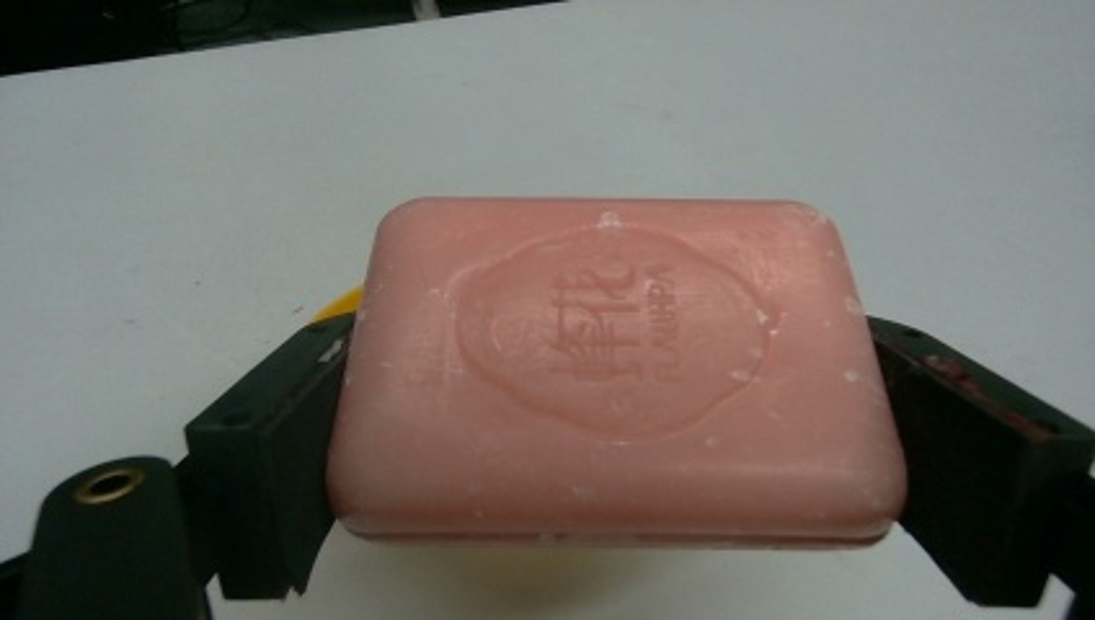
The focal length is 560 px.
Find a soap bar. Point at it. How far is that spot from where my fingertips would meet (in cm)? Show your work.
Where the fingertips would meet: pixel (595, 347), depth: about 11.4 cm
Soap bar: pixel (613, 391), depth: about 6.7 cm
Ahead = object depth - fingertip depth = 6.7 - 11.4 = -4.7 cm
Right of the fingertips: about -0.2 cm
Down from the fingertips: about 0.2 cm
Distance = sqrt(ahead^2 + right^2 + down^2) = sqrt((-4.7)^2 + (-0.2)^2 + 0.2^2) = 4.7 cm
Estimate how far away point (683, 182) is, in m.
0.271
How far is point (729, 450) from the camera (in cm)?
6.4
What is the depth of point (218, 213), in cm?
24.6
